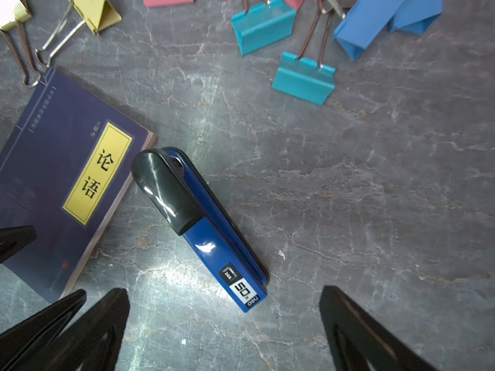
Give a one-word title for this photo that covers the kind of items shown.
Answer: Stationery
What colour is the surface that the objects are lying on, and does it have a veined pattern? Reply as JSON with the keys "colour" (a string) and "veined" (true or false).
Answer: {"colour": "grey", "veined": true}
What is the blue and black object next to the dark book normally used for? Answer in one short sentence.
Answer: It is used to fasten sheets of paper together with staples.
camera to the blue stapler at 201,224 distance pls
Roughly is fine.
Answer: 0.16 m
